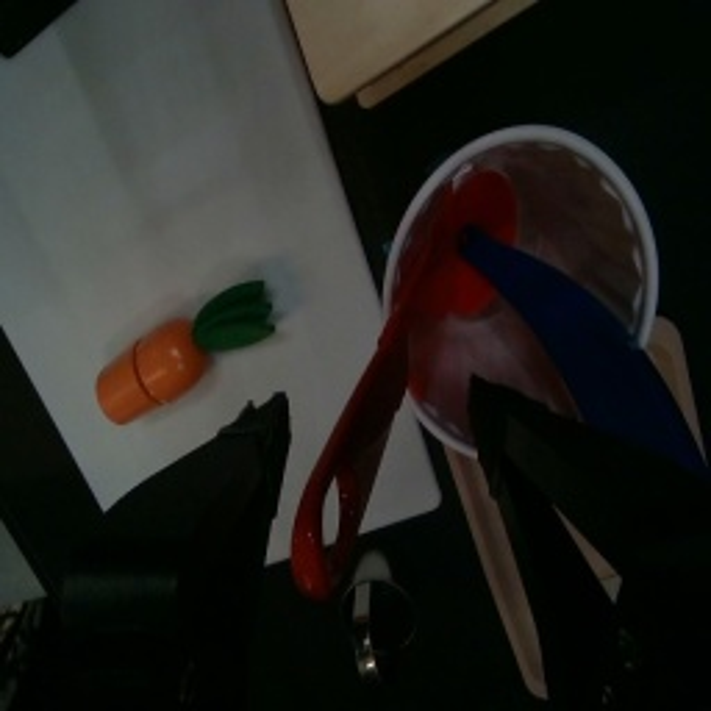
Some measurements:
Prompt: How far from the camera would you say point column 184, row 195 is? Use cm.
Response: 30.2 cm

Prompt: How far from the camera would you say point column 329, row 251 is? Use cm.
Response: 29.3 cm

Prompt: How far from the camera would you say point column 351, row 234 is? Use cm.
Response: 28.8 cm

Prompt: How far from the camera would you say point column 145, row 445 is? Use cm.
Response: 35.8 cm

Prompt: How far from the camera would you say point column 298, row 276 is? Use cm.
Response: 30.0 cm

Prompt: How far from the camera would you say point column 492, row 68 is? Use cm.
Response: 25.1 cm

